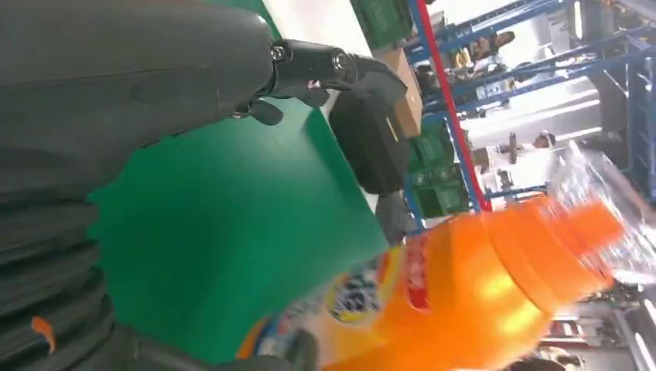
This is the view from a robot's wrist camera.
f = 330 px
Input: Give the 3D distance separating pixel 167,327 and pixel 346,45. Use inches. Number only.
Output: 33.2
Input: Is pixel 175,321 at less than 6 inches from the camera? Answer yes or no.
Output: No
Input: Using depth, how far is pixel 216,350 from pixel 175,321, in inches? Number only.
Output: 2.6
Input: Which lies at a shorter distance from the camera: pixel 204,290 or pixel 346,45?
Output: pixel 204,290
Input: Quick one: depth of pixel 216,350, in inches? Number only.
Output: 14.7
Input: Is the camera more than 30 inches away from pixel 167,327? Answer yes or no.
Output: No
